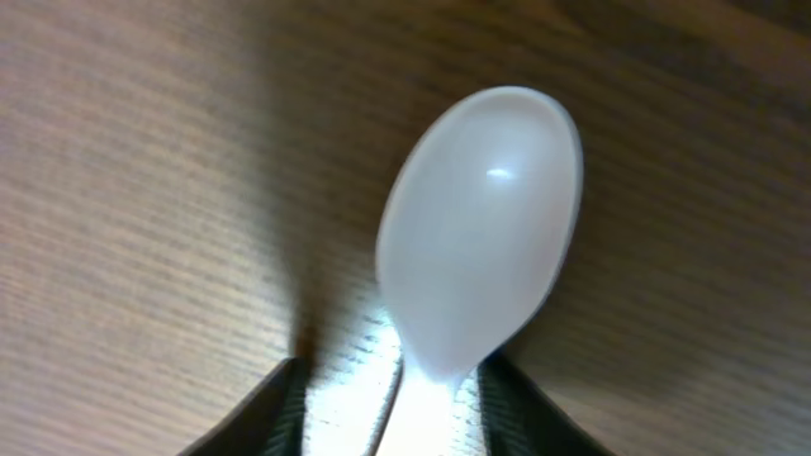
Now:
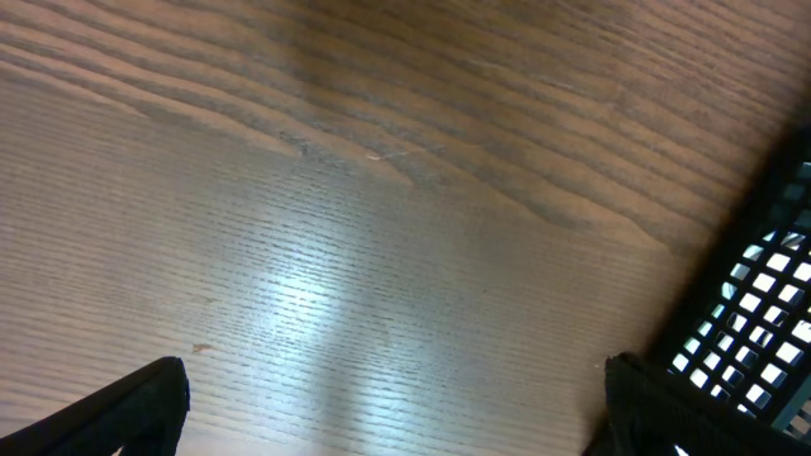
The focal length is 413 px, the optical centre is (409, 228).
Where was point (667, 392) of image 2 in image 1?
on the gripper
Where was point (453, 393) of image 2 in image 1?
out of view
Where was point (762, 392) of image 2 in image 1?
out of view
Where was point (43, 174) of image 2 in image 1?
[271, 163]
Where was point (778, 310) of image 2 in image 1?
out of view
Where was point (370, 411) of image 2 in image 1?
out of view
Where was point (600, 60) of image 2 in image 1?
out of view
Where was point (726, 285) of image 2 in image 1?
out of view
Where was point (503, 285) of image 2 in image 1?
out of view
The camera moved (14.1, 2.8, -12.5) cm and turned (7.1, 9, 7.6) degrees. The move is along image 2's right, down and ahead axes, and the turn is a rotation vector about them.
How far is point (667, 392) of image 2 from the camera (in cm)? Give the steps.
Match in image 1: it moves with the camera, so can't triangulate
Depth ≈ 7.4 cm
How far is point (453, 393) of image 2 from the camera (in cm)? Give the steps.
Match in image 1: out of view, so can't triangulate
Depth ≈ 26.1 cm
